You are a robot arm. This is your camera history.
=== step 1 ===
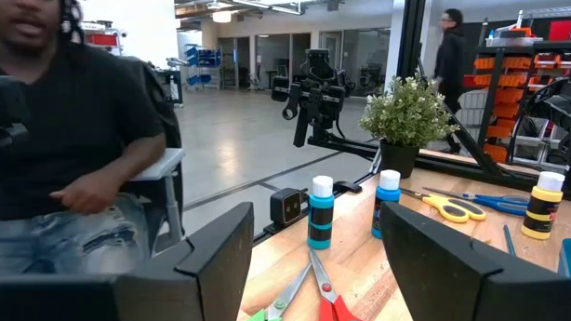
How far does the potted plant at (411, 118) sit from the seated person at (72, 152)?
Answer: approx. 68.0 centimetres
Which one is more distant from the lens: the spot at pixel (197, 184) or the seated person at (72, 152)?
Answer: the spot at pixel (197, 184)
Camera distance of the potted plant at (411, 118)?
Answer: approx. 59.1 centimetres
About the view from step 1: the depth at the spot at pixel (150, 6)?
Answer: approx. 454.2 centimetres
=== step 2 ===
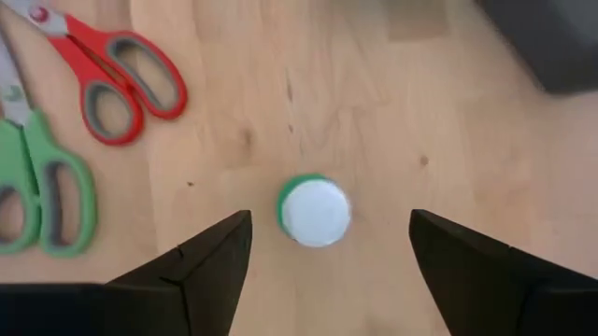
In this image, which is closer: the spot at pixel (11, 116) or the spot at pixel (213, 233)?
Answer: the spot at pixel (213, 233)
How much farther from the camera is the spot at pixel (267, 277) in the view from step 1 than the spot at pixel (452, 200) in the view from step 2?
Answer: 12.8 centimetres
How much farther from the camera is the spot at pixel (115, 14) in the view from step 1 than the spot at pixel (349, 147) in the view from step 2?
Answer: 399.8 centimetres
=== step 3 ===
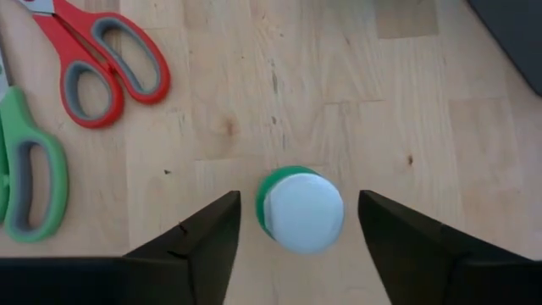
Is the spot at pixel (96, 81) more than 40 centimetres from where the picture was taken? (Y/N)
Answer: N
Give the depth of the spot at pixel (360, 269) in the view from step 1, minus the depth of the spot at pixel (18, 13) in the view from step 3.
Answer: 17.2 centimetres
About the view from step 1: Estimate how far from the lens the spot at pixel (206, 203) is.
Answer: approx. 220.1 centimetres
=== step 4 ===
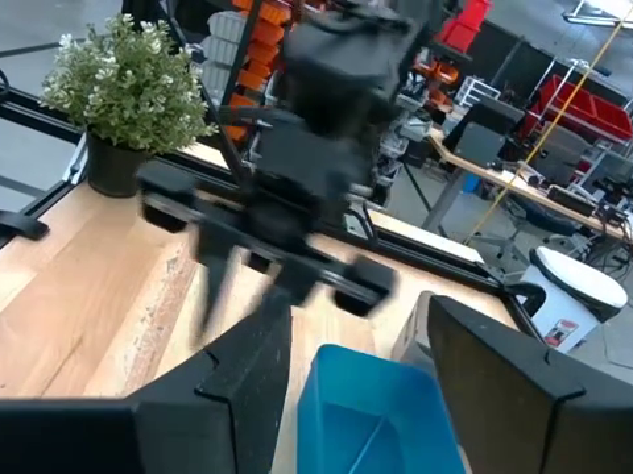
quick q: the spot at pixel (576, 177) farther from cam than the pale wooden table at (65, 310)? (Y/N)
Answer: Y
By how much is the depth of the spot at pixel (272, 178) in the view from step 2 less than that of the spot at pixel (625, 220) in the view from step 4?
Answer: 234.3 centimetres
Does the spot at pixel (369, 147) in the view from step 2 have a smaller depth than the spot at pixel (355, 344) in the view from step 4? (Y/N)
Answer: Y
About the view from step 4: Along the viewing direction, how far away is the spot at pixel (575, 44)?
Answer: approx. 473.5 centimetres
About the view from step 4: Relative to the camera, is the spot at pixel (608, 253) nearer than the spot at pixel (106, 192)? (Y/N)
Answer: N
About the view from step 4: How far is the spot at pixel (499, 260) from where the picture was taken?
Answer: approx. 334.0 centimetres
